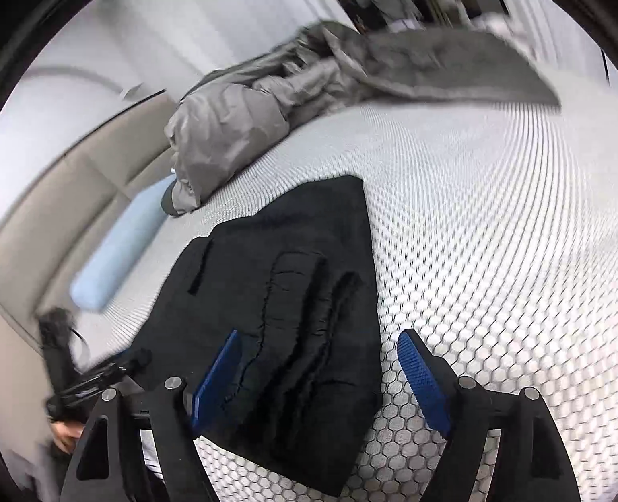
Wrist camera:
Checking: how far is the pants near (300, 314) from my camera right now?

~155 millimeters

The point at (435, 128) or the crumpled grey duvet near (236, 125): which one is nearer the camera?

the point at (435, 128)

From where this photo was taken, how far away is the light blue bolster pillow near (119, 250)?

~705 millimeters

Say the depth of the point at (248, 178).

~605 millimeters

